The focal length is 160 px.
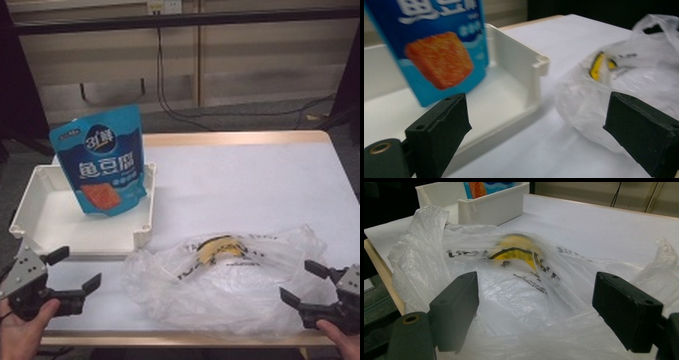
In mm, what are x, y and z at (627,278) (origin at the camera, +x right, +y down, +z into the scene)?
(152, 11, 230)

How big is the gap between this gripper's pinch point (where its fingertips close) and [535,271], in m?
0.14

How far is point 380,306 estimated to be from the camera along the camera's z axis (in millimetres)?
1134

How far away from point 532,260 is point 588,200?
152.6 centimetres

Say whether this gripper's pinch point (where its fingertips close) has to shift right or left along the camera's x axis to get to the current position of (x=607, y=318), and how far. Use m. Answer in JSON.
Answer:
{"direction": "right", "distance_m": 0.036}

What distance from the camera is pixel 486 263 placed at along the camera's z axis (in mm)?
270

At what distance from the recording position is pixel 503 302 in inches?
8.23

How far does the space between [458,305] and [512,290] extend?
15.3 centimetres

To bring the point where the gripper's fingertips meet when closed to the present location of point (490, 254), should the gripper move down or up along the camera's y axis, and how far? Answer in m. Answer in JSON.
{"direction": "up", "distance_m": 0.034}

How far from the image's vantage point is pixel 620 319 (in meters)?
0.07

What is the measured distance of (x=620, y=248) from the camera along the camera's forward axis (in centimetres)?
29.2

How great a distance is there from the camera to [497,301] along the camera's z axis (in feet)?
0.69

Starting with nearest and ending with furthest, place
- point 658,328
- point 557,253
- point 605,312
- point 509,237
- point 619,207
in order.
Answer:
point 658,328, point 605,312, point 557,253, point 509,237, point 619,207

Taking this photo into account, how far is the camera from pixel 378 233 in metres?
0.43

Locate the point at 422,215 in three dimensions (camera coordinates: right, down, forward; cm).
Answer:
(-15.6, -8.7, 25.3)

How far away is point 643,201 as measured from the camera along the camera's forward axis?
1.25 meters

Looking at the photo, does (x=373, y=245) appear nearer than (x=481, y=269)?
No

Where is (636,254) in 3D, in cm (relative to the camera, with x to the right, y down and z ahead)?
(19.7, -2.7, 27.3)

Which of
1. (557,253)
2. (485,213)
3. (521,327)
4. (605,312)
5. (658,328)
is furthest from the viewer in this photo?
(485,213)

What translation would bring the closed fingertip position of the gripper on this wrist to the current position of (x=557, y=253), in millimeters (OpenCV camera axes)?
(38, -29, 96)

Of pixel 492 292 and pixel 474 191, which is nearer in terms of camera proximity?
pixel 492 292

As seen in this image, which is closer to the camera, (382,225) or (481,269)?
(481,269)

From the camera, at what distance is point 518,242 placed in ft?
0.83

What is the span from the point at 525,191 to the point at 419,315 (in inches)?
17.71

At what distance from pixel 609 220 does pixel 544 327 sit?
0.33 meters

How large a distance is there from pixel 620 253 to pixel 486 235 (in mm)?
232

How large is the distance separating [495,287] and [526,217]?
0.27 meters
